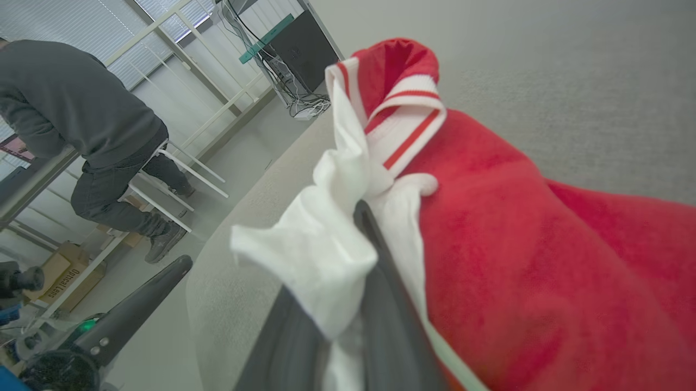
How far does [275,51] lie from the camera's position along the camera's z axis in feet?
5.178

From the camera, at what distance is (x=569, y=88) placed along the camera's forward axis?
0.696ft

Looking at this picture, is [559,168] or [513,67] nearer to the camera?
[559,168]

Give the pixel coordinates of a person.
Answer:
[82,130]

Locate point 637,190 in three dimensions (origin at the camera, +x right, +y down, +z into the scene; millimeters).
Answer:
(149, -1, 130)

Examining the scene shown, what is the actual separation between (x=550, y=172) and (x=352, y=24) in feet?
2.619

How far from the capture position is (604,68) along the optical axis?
209 millimetres

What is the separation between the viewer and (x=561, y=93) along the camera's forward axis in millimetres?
213

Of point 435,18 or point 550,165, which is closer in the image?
point 550,165

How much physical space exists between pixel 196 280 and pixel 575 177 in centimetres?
39.6

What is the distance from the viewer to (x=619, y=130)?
6.25 inches

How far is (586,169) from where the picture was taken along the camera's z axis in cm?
15.3

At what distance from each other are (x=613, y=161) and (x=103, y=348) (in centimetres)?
33.7

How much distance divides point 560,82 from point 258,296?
32.6cm

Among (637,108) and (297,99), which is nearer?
(637,108)

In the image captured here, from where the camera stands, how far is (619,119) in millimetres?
164

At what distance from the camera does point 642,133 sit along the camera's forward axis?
0.149 m

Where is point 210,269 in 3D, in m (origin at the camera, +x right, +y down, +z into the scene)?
(-0.170, 0.096, 0.334)
